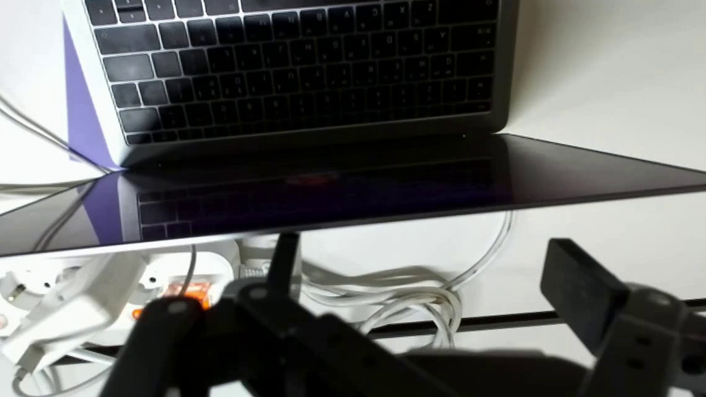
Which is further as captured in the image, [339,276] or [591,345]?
[339,276]

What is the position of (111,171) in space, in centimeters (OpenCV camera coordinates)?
(-18.8, -2.1, 34.9)

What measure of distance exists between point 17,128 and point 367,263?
0.977 ft

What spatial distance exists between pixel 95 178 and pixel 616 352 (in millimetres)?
367

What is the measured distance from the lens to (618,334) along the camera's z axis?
95 mm

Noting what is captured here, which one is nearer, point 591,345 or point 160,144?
point 591,345

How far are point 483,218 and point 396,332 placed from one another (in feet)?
0.494

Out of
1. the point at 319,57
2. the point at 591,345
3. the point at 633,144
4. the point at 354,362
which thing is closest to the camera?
the point at 354,362

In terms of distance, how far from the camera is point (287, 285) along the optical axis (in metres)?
0.124

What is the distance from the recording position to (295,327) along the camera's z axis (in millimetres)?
95

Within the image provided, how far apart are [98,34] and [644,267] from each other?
0.512m

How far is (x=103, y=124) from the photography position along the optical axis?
0.327 metres

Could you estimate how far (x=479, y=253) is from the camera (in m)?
0.422

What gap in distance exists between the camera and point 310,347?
8.8 centimetres

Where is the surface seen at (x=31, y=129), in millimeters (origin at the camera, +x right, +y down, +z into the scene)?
(-236, -51, 328)

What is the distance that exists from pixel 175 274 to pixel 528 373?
0.320 meters

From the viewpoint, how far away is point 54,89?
1.052 ft

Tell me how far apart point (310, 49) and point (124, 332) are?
32.0 centimetres

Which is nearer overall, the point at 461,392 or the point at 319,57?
the point at 461,392

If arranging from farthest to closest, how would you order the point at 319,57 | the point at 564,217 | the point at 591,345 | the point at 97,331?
the point at 564,217
the point at 319,57
the point at 97,331
the point at 591,345

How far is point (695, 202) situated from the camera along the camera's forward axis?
0.422m

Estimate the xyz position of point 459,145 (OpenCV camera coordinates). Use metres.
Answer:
(0.075, -0.038, 0.324)

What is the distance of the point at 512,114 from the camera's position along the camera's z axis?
364 millimetres
